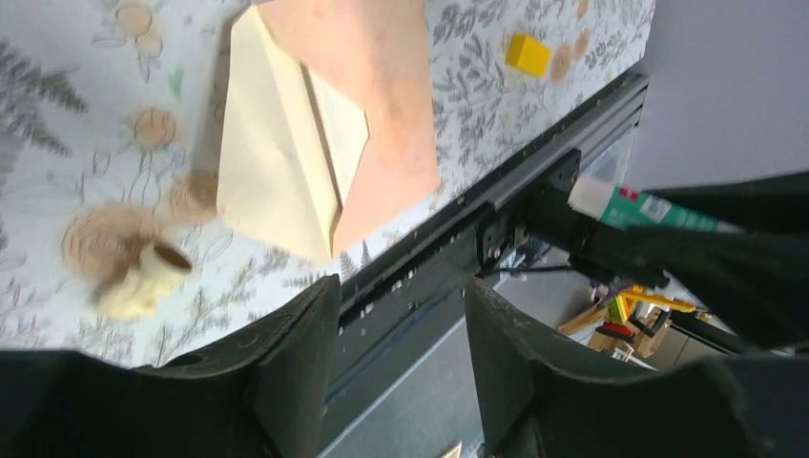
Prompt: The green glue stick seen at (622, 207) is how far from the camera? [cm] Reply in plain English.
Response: In camera coordinates, the green glue stick seen at (622, 207) has a depth of 19.8 cm.

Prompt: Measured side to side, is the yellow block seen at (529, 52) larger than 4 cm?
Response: No

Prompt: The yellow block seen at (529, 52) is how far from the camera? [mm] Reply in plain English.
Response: The camera sees the yellow block seen at (529, 52) at a depth of 345 mm.

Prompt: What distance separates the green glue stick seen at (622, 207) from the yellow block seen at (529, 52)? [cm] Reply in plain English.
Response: As the crow flies, the green glue stick seen at (622, 207) to the yellow block seen at (529, 52) is 20.3 cm.

